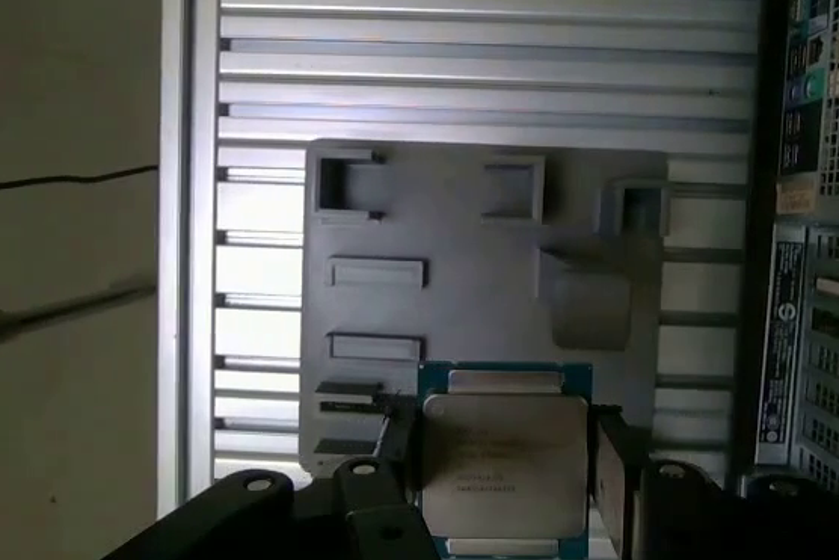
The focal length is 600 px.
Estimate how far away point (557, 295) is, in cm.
22.5
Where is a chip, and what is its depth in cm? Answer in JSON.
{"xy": [506, 471], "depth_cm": 15.4}
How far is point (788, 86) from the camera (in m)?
0.33
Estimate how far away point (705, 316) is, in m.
0.37
